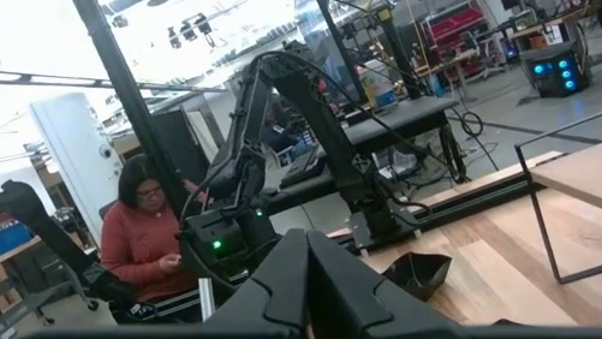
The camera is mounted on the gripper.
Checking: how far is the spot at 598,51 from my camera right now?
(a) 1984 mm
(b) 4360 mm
(b) 4360 mm

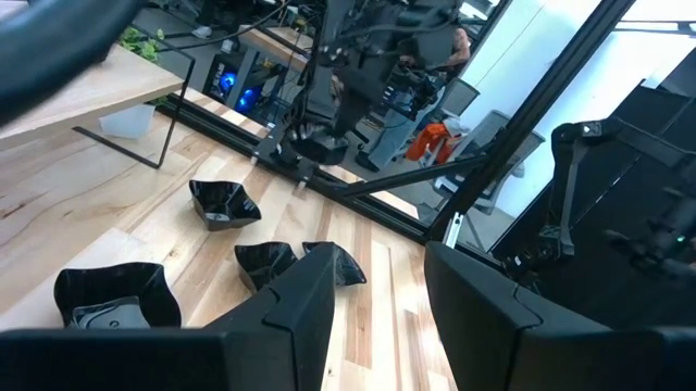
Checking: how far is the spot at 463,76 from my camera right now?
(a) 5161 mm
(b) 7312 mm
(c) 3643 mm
(c) 3643 mm

